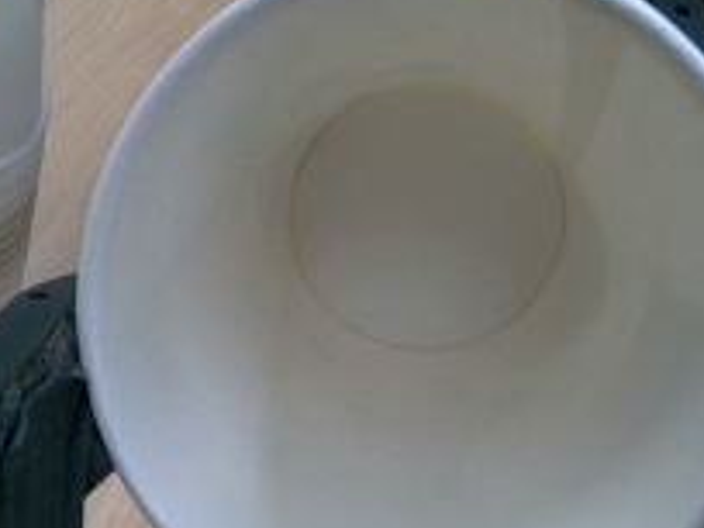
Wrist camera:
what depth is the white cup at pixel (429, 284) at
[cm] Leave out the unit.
14.2
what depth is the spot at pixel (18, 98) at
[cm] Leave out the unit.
16.2
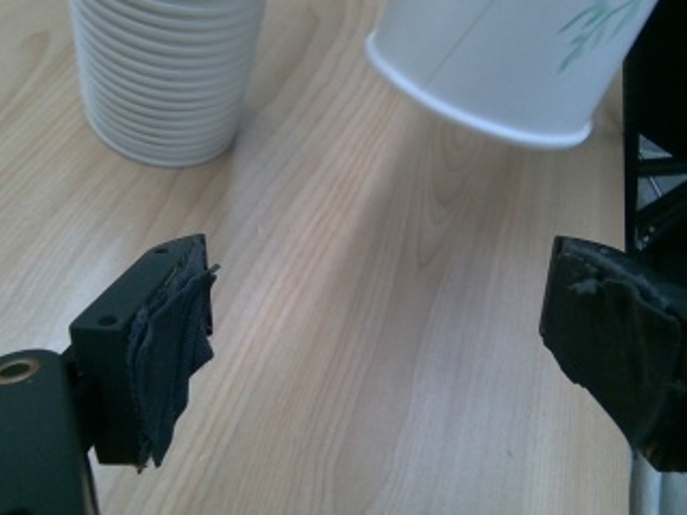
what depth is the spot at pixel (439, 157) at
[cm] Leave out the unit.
28.3
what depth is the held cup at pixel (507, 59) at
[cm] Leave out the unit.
11.4
